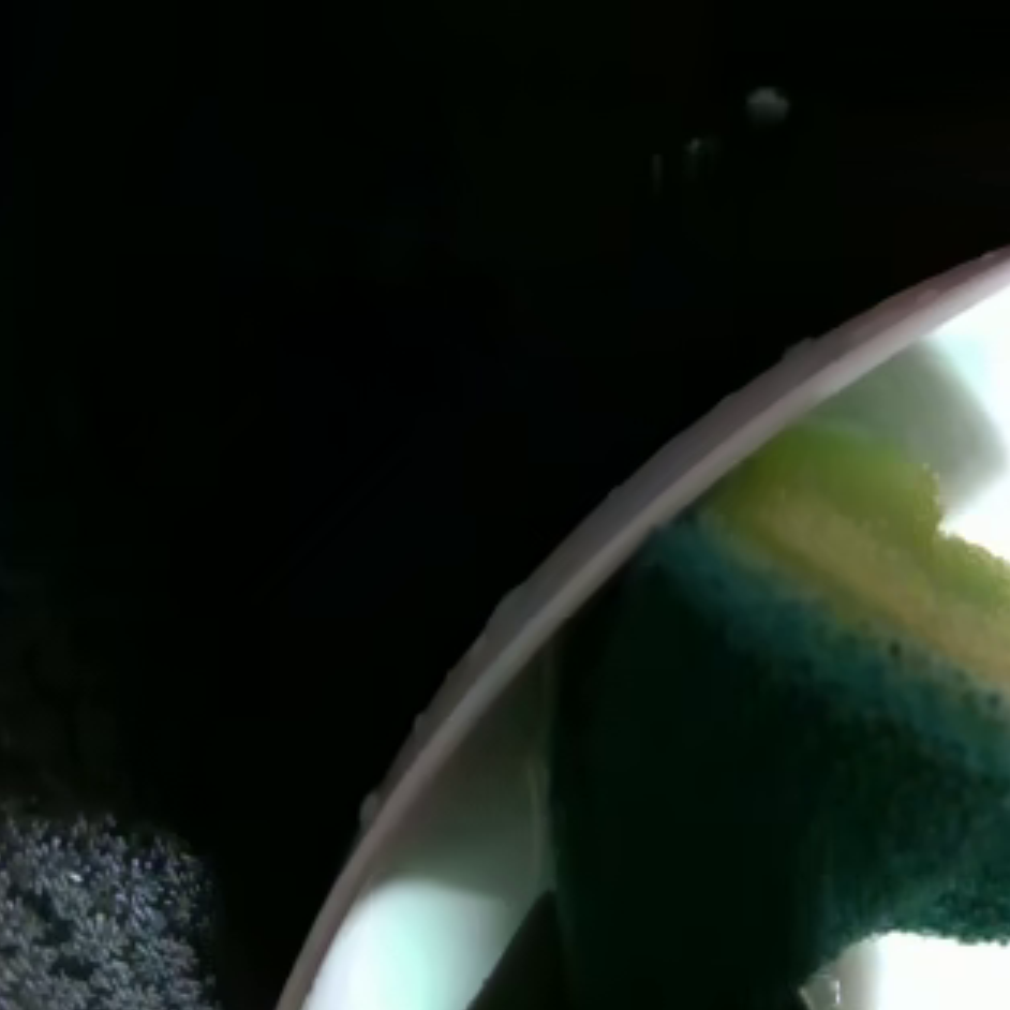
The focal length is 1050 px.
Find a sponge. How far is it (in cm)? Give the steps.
Pixel: (857, 760)
Edges: (764, 448), (877, 933)
Span in the image = sqrt((877 - 764)^2 + (933 - 448)^2) = 498 px
Actual span ≈ 3.8 cm
Distance from the camera = focal length * actual span / span in the image = 1050 * 3.8 / 498 = 8.0 cm
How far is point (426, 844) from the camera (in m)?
0.092
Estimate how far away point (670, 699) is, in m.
0.078
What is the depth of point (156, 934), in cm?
9.7
